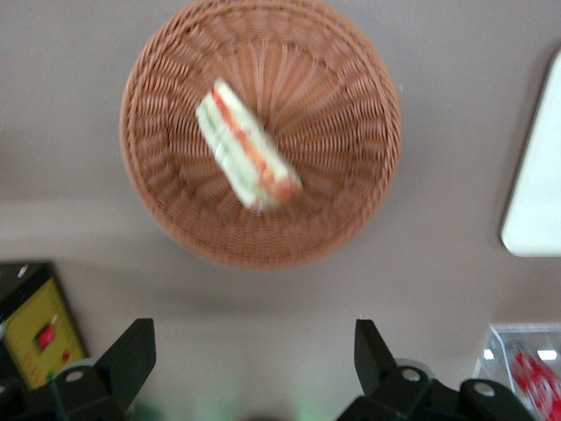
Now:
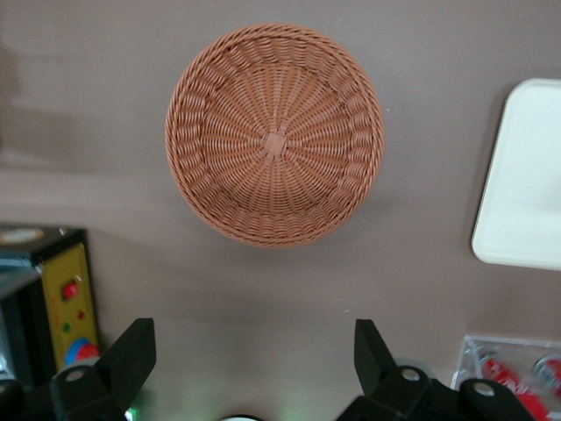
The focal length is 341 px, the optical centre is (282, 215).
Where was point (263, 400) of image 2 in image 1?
[278, 406]
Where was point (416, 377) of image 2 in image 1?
on the gripper
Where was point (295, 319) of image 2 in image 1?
[305, 329]
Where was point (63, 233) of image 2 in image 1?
[24, 275]
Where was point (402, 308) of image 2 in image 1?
[422, 307]
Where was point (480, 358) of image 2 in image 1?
[507, 350]
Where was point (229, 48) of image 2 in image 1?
[188, 29]
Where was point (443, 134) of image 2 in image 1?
[471, 112]
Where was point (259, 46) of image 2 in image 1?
[229, 22]
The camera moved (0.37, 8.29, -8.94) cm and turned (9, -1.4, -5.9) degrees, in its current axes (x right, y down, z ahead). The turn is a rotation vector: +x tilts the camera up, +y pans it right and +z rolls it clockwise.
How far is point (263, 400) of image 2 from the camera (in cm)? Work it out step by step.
Match in image 1: (278, 406)
Lens distortion: small
Without the rotation = (278, 406) rotated by (-9, 1.4, 5.9) degrees = (262, 482)
Disparity in y = 482 - 400 = 82 px
Pixels from centre = 482 - 215 = 267 px
Depth = (focal length * move down - pixels from centre * move ahead) / disparity = (341 * 8.29 - 267 * (-8.94)) / 82 = (2826.89 - (-2386.98)) / 82 = 5213.87 / 82 = 63.6 cm
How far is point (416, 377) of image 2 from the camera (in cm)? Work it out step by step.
Match in image 1: it moves with the camera, so can't triangulate
Estimated depth: about 10.1 cm
